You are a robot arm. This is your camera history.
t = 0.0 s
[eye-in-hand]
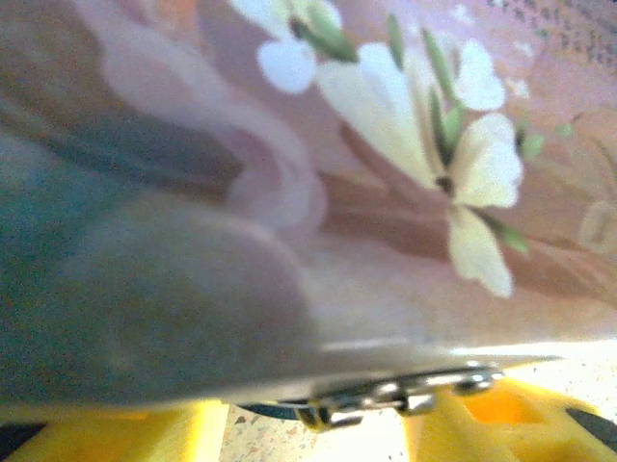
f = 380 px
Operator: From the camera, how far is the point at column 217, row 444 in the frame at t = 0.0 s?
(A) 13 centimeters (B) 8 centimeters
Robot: B
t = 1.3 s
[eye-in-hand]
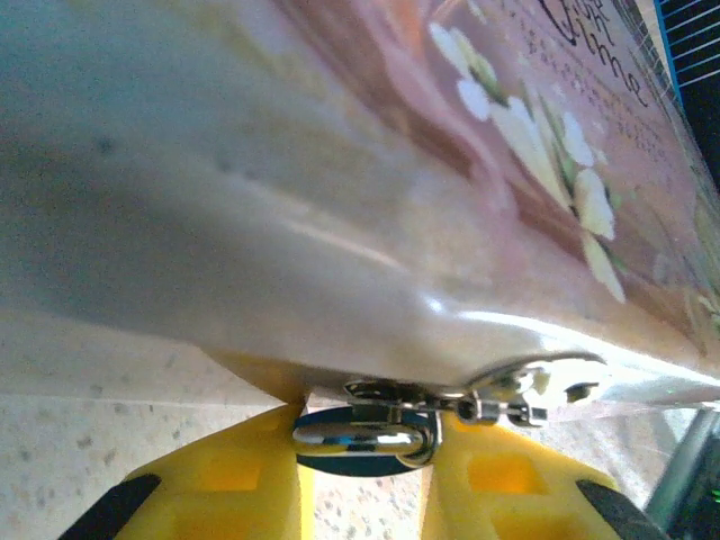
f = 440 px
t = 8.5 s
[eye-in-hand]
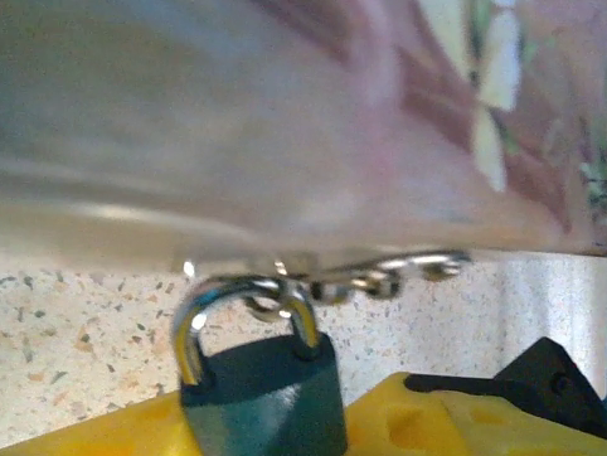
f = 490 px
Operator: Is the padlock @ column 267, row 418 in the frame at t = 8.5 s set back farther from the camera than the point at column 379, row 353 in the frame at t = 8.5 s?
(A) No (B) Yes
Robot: A
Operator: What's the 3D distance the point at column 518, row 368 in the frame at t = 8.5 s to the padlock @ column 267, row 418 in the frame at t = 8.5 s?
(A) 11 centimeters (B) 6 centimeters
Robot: A
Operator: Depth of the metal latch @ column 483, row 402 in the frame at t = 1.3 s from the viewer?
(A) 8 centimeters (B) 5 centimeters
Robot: A
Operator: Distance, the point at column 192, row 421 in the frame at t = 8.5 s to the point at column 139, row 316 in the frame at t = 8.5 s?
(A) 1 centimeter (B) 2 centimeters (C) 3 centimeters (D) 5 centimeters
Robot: D
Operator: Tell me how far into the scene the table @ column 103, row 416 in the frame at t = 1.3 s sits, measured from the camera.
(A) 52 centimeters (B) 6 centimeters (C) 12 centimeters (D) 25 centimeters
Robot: C
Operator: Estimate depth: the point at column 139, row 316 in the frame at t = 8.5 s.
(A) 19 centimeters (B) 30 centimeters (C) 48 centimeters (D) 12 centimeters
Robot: D
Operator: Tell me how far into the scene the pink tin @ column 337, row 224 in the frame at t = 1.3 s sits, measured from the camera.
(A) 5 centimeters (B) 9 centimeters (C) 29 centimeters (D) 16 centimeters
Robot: A
